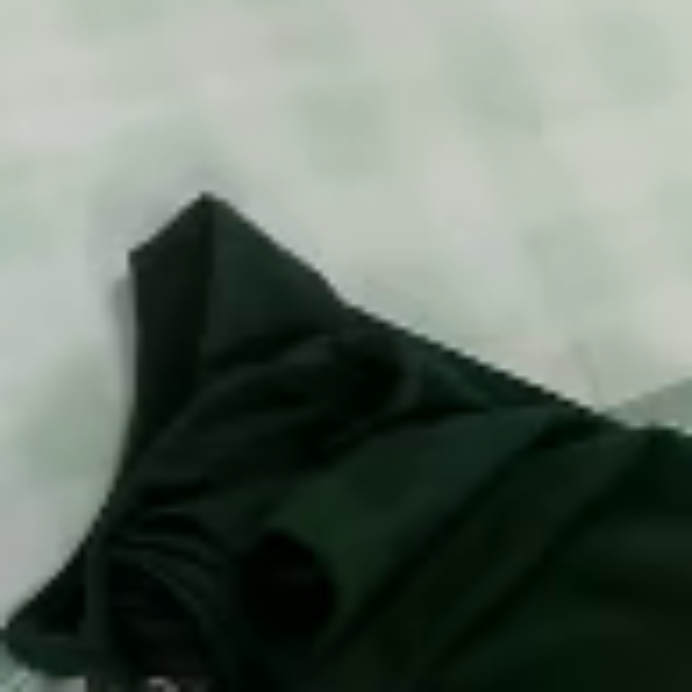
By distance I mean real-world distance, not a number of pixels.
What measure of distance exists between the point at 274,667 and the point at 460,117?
256 millimetres

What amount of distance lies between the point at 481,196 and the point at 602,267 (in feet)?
0.189

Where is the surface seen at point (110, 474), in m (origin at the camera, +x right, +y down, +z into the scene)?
(-0.079, 0.043, 0.574)

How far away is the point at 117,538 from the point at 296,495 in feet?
0.199

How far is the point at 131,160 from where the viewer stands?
2.037 feet

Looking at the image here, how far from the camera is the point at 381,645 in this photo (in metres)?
0.559

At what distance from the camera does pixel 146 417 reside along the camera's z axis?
577 mm

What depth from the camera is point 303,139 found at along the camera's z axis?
2.158 feet

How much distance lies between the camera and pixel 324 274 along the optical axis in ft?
2.101

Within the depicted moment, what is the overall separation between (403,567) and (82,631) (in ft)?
0.360

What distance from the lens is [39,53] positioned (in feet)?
2.030

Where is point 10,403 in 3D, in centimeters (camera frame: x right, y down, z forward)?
(-11.2, 1.9, 56.7)

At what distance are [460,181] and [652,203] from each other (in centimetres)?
9.0

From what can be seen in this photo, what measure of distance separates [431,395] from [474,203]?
0.109m

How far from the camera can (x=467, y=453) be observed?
59.1 centimetres

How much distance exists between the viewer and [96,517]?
565 mm

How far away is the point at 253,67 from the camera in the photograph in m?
0.659

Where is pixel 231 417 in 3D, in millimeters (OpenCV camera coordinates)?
(-38, 24, 576)
